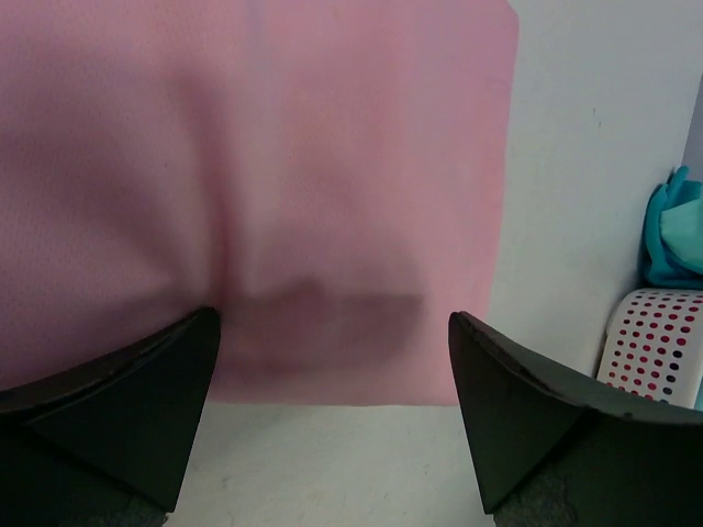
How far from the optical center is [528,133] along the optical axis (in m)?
0.279

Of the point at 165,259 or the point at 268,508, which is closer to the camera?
the point at 165,259

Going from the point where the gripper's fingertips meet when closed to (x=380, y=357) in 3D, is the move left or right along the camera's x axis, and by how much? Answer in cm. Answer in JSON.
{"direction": "right", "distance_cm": 2.1}

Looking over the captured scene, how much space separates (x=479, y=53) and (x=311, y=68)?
0.112 metres

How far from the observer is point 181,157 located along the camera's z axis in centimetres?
13.7

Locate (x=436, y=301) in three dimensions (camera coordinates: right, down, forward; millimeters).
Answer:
(49, 18, 242)

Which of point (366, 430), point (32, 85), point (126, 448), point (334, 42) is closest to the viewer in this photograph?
point (126, 448)

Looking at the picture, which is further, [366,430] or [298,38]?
[366,430]

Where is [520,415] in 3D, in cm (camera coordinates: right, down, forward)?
(3.5, 3.0, 8.7)

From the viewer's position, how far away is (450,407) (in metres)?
0.284

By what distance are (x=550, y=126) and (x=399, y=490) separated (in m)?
0.261

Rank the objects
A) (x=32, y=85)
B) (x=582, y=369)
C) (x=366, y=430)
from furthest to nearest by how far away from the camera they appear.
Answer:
1. (x=582, y=369)
2. (x=366, y=430)
3. (x=32, y=85)

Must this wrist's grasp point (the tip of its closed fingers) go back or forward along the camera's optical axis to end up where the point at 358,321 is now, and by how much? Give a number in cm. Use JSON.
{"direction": "forward", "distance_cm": 5.3}

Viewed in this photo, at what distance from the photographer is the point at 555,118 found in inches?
11.72

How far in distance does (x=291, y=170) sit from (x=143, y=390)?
0.318 feet

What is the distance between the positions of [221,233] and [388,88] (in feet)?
0.326

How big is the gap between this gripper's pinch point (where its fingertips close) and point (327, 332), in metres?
0.043

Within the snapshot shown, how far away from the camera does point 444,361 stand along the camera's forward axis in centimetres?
26.0

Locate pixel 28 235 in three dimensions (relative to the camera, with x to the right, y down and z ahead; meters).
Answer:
(-0.088, -0.009, 0.116)

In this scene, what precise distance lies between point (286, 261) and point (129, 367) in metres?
0.081

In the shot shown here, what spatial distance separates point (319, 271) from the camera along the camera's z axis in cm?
17.8

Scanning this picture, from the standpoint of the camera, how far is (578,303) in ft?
1.277

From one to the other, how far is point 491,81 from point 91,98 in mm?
202

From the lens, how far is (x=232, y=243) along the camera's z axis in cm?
15.3

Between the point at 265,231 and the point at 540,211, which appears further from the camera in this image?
the point at 540,211

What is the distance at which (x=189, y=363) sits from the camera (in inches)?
4.80

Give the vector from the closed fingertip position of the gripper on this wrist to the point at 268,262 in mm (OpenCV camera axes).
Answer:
(-25, -19, 12)
